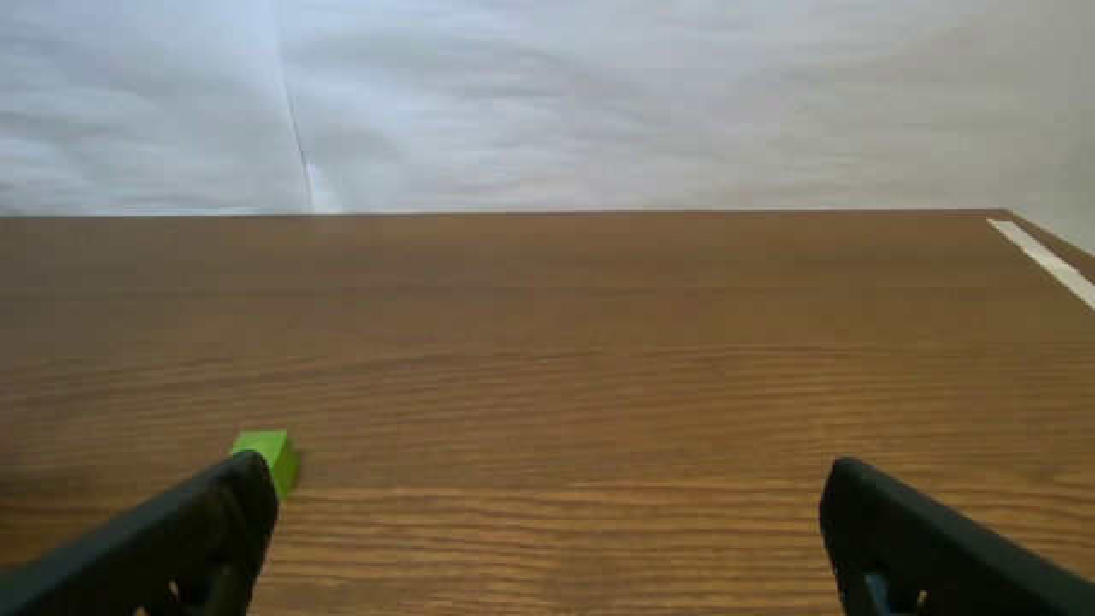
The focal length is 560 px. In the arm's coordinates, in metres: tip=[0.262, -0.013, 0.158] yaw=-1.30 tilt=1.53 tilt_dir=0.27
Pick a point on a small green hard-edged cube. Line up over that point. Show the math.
Small green hard-edged cube: at (276, 442)
Going straight down, the gripper lands: below the image
Offset right in the image ≈ -0.149 m
Offset up in the image ≈ 0.154 m
Image right, in the arm's axes = (cos(yaw), sin(yaw)) = (cos(-1.30), sin(-1.30)) = (0.267, -0.964)
Image up, in the arm's axes = (-sin(yaw), cos(yaw)) = (0.964, 0.267)
Move = offset right × image right + offset up × image up = -0.149 × (0.267, -0.964) + 0.154 × (0.964, 0.267) = (0.109, 0.185) m
Target = tip + move = (0.262, -0.013) + (0.109, 0.185) = (0.371, 0.172) m
Distance to move = √(0.109² + 0.185²) = 0.215 m
Lined up to begin with (within 0.02 m)? 0.215 ≥ 0.02, so no
